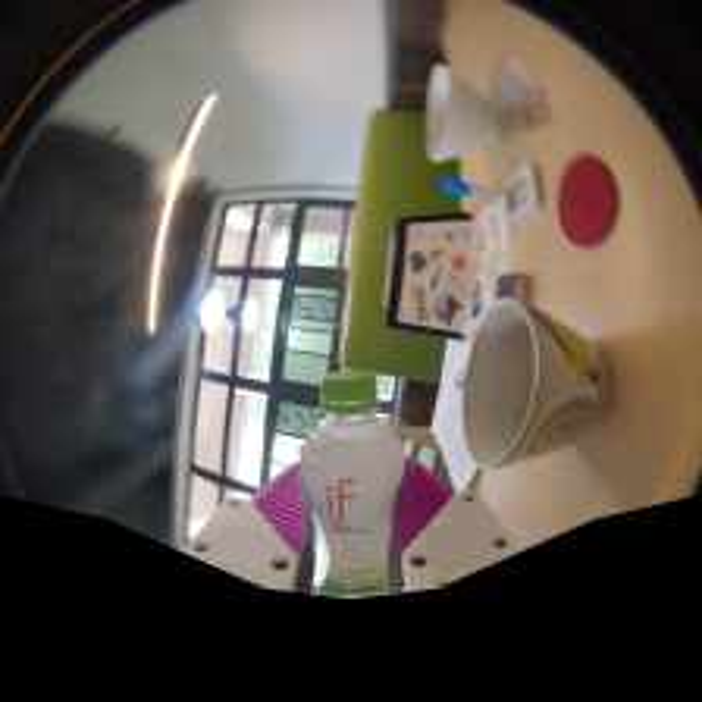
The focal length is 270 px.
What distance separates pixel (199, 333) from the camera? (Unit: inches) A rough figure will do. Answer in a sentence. Looking through the camera, pixel (199, 333) is about 122 inches away.
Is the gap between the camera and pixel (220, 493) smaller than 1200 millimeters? no
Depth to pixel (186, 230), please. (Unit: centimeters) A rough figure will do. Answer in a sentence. The range from the camera to pixel (186, 230) is 263 centimeters.
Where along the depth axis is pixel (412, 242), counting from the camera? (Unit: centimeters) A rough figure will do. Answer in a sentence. Seen from the camera, pixel (412, 242) lies at a depth of 54 centimeters.
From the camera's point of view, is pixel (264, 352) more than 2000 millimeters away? yes
